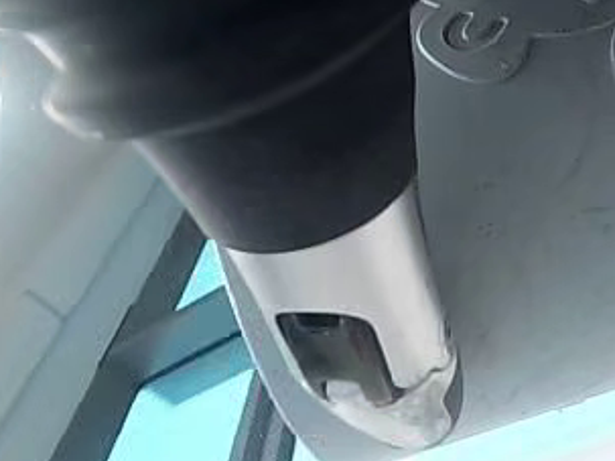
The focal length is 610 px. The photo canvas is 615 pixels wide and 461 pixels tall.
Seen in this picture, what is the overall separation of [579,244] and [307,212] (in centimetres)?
5.0

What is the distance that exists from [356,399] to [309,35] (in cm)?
5.3

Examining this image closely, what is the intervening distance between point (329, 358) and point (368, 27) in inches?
1.76

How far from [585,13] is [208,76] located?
7.1cm

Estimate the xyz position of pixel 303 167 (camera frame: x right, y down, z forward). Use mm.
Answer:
(0, -7, 63)

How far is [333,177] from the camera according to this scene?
2.54 inches

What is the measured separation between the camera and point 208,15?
52 mm

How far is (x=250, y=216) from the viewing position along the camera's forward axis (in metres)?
0.068

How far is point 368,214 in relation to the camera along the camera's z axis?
68 millimetres

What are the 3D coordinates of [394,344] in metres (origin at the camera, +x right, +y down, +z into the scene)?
(0.012, 0.015, 0.082)

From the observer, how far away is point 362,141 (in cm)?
6.3

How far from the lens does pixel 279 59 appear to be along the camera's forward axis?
2.14 inches

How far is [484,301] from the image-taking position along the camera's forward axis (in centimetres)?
9.5

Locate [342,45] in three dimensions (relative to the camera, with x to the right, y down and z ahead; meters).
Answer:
(0.003, -0.017, 0.055)

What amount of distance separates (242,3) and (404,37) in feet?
0.054

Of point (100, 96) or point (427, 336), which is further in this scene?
point (427, 336)

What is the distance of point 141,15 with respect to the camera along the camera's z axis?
0.169 ft

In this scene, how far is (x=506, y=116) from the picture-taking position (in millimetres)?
94

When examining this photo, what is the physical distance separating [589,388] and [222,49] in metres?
0.089
